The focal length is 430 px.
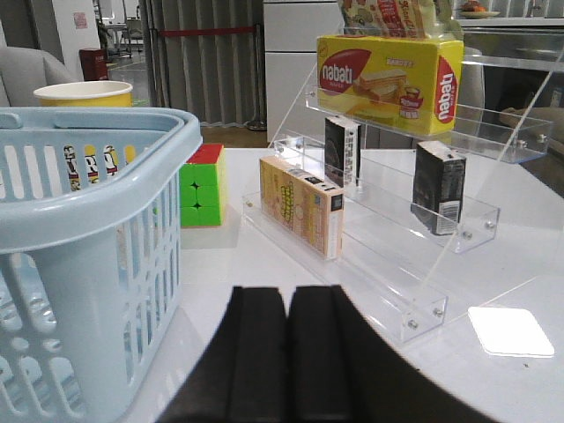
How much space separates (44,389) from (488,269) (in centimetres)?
43.9

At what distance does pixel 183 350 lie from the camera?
377 mm

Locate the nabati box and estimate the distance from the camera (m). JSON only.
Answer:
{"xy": [388, 74], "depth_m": 0.472}

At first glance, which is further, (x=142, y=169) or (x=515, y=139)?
(x=515, y=139)

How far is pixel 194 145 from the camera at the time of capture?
1.116ft

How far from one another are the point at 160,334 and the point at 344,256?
23.3 centimetres

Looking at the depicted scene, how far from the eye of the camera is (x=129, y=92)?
0.560 m

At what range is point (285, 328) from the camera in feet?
0.317

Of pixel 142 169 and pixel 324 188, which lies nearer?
pixel 142 169

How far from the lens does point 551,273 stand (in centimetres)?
47.7

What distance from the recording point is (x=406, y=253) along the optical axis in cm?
52.0

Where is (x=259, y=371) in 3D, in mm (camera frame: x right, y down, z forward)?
(-4, 32, 81)

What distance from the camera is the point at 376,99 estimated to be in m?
0.497

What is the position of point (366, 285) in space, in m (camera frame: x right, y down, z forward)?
(0.092, 0.089, 0.461)

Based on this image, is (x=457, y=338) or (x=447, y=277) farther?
(x=447, y=277)

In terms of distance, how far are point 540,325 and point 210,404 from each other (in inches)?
16.52

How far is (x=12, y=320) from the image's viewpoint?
0.814 feet

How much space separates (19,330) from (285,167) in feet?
1.155
